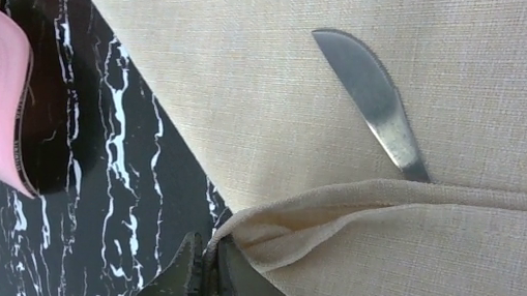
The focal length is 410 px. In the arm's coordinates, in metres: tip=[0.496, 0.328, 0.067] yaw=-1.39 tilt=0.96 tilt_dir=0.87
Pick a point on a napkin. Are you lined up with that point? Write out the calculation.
Napkin: pixel (316, 220)
Spot straight below the gripper: (284, 215)
Gap right in the picture ≈ 0.024 m
Gap up in the picture ≈ 0.005 m
Picture right, in the arm's axes = (cos(yaw), sin(yaw)) = (cos(-1.39), sin(-1.39)) = (0.180, -0.984)
Picture up, in the arm's axes = (-sin(yaw), cos(yaw)) = (0.984, 0.180)
Move = gap right × picture right + gap up × picture up = 0.024 × (0.180, -0.984) + 0.005 × (0.984, 0.180) = (0.009, -0.023) m
Goal = tip + move = (0.496, 0.328) + (0.009, -0.023) = (0.505, 0.305) m
Length of the move = √(0.009² + (-0.023)²) = 0.025 m
Lined up (within 0.02 m)? 0.025 ≥ 0.02, so no
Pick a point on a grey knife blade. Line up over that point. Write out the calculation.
Grey knife blade: pixel (370, 101)
Spot straight below the gripper: (284, 215)
Gap right in the picture ≈ 0.037 m
Gap up in the picture ≈ 0.050 m
Picture right, in the arm's axes = (cos(yaw), sin(yaw)) = (cos(-1.39), sin(-1.39)) = (0.180, -0.984)
Picture up, in the arm's axes = (-sin(yaw), cos(yaw)) = (0.984, 0.180)
Move = gap right × picture right + gap up × picture up = 0.037 × (0.180, -0.984) + 0.050 × (0.984, 0.180) = (0.056, -0.027) m
Goal = tip + move = (0.496, 0.328) + (0.056, -0.027) = (0.552, 0.301) m
Length of the move = √(0.056² + (-0.027)²) = 0.062 m
Lined up before the move (within 0.02 m)? 0.062 ≥ 0.02, so no
